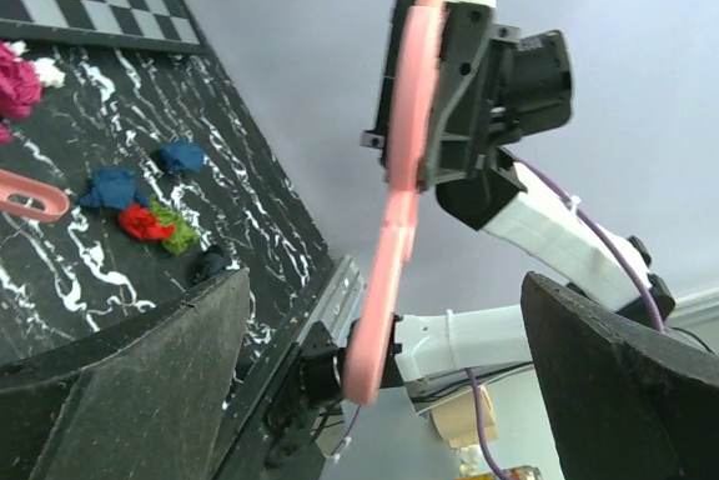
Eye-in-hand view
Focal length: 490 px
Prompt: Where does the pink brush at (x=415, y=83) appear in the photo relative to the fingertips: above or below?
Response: above

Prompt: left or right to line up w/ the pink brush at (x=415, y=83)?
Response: right

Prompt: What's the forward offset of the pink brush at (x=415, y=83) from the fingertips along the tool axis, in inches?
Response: 4.6 inches

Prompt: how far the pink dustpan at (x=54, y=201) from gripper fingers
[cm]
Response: 33.3 centimetres

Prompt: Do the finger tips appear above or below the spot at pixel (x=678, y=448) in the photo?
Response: above

